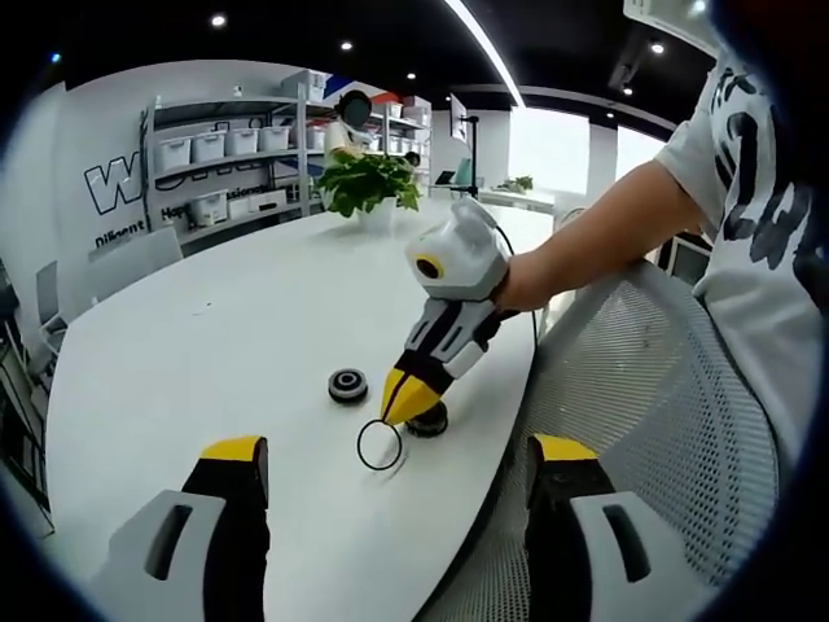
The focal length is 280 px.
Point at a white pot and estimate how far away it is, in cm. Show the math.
Location: (376, 220)
Opposite edges: (358, 215), (393, 215)
Span in the image = 393 - 358 = 35 px
Physical span ≈ 12.4 cm
Distance from the camera = focal length × physical span / span in the image = 280 × 12.4 / 35 = 99.2 cm
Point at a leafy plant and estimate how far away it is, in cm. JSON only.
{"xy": [360, 182], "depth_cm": 82.0}
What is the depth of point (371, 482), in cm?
20.1
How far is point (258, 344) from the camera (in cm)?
36.8
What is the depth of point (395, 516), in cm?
17.5
